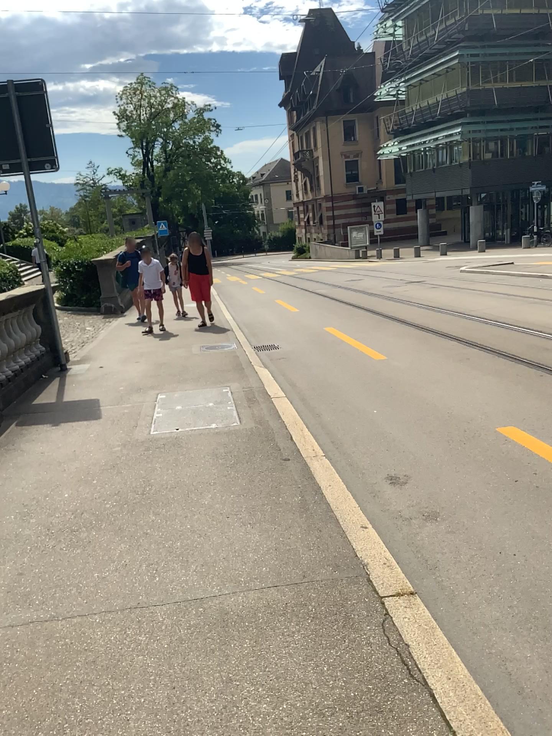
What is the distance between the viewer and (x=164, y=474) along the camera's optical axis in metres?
4.03

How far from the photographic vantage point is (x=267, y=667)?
2111 mm

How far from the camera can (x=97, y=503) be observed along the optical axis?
3625 mm

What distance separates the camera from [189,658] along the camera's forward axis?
2.19 meters

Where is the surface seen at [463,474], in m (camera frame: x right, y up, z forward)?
(1.18, -0.72, 3.86)

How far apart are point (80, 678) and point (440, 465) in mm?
2611

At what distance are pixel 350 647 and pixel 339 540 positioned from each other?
79cm

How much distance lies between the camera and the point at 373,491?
3740 millimetres

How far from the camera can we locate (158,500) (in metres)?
3.60

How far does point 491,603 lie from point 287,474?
1.59 m

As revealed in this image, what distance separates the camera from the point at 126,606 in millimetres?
2543

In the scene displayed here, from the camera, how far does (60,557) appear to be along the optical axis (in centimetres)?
299

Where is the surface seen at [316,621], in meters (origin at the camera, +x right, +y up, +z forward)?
(0.16, -1.00, 2.34)

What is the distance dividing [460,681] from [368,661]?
30 centimetres

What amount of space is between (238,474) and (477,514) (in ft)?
4.78

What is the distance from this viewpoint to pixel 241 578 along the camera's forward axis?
269cm

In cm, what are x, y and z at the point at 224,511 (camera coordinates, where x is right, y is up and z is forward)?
(-28, -84, 338)
